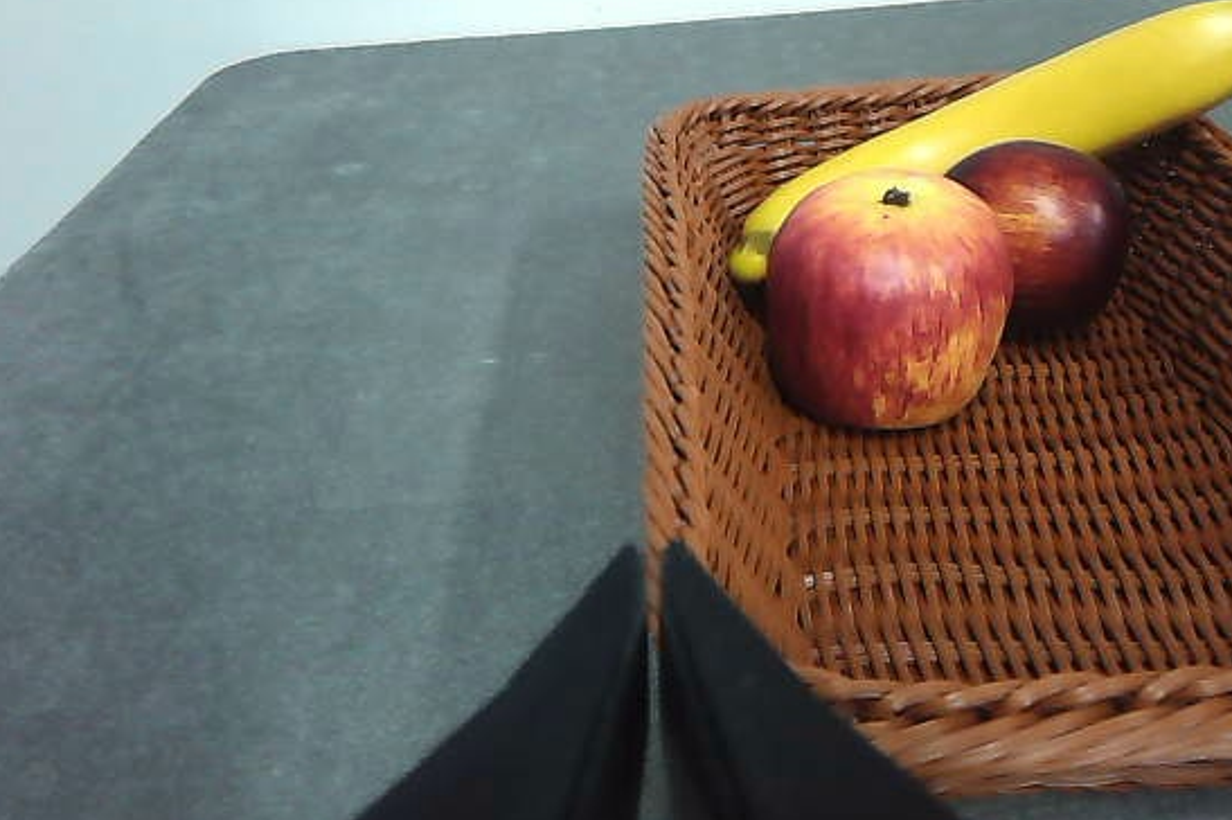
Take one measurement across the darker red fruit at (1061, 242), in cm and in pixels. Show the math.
True span ≈ 5.7 cm
Opposite edges: (1023, 142), (1087, 310)
Span in the image = √((1087 − 1023)² + (310 − 142)²) = 180 px
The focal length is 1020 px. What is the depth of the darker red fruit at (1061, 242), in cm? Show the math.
Distance = focal length × true span ÷ span in the image = 1020 × 5.7 ÷ 180 = 32.3 cm
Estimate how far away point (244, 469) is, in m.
0.326
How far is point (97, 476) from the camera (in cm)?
32.8
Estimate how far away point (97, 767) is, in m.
0.239
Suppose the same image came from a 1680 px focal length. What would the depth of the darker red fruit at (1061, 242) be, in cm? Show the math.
Distance = focal length × true span ÷ span in the image = 1680 × 5.7 ÷ 180 = 53.2 cm
